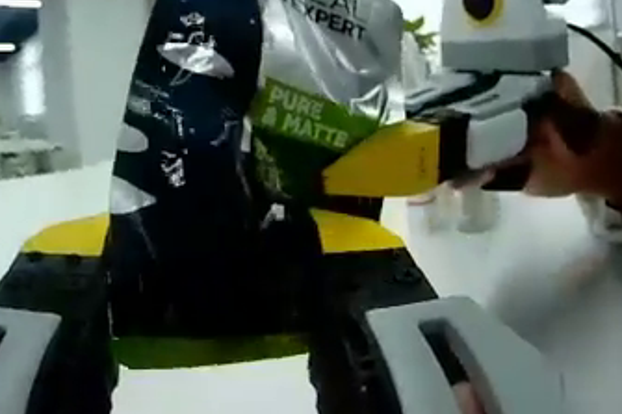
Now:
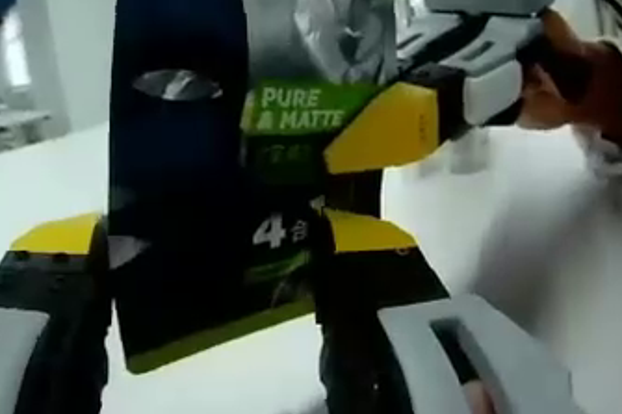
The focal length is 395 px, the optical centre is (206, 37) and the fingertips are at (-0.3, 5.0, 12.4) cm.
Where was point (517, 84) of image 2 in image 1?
[522, 134]
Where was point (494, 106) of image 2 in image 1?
[498, 152]
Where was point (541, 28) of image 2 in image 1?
[551, 85]
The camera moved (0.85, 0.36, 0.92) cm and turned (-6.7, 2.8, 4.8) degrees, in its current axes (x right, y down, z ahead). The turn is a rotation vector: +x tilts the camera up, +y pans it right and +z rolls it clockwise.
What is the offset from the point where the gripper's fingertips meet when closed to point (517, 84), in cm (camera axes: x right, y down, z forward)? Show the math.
Match in image 1: (522, 134)
Lens distortion: too large to triangulate
Estimated depth ~ 13.1 cm
Right of the camera ~ 13.5 cm
Down from the camera ~ 2.0 cm
Offset = (right, down, depth) - fingertips = (13.5, 2.0, 13.1) - (-0.3, 5.0, 12.4) = (13.8, -3.0, 0.7) cm
Would the fingertips close on that exact spot? no
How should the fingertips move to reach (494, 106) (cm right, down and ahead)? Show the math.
Match in image 1: (498, 152)
Lens distortion: too large to triangulate
Estimated depth ~ 13.2 cm
Right of the camera ~ 12.2 cm
Down from the camera ~ 2.9 cm
Offset = (right, down, depth) - fingertips = (12.2, 2.9, 13.2) - (-0.3, 5.0, 12.4) = (12.5, -2.1, 0.8) cm
Would the fingertips close on that exact spot? no
